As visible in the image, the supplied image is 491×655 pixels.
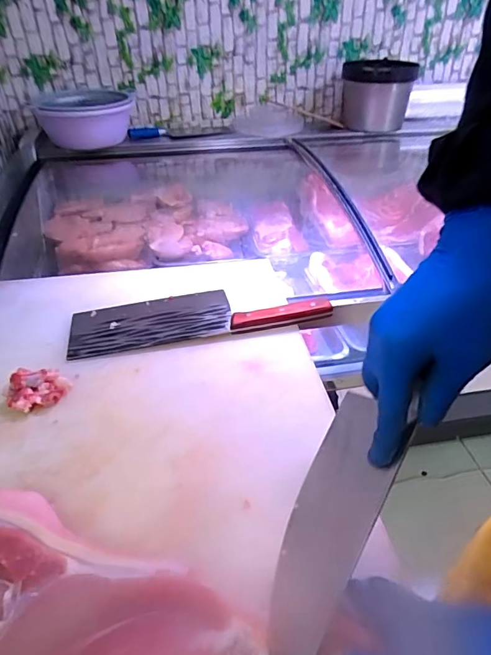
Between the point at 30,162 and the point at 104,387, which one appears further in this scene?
the point at 30,162

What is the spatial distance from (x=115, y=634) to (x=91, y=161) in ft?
4.120

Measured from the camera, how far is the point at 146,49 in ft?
4.531

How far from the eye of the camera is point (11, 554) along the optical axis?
31.5 centimetres

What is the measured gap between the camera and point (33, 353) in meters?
0.554

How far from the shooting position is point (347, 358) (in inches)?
36.19

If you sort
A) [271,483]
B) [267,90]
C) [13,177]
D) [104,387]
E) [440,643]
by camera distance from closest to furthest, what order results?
[440,643] < [271,483] < [104,387] < [13,177] < [267,90]

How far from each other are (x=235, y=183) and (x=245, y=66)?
39.5cm

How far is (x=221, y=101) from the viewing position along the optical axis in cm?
150.3

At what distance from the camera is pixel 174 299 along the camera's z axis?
0.638m

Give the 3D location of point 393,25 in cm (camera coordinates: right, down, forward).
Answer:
(46.9, -96.0, 146.0)

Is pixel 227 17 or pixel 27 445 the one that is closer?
pixel 27 445

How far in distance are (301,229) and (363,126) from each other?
1.510 feet

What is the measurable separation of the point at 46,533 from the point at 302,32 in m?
1.575

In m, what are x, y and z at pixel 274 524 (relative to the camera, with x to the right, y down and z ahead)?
(0.024, 0.162, 0.378)

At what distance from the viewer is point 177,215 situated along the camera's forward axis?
138.1 centimetres

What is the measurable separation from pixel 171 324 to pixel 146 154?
910 mm

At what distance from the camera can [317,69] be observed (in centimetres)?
148.2

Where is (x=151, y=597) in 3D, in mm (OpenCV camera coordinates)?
(-60, 171, 291)

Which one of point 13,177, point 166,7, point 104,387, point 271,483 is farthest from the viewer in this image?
point 166,7

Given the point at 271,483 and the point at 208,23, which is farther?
the point at 208,23

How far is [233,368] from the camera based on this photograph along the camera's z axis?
52.3cm

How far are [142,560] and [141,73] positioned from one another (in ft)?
4.767
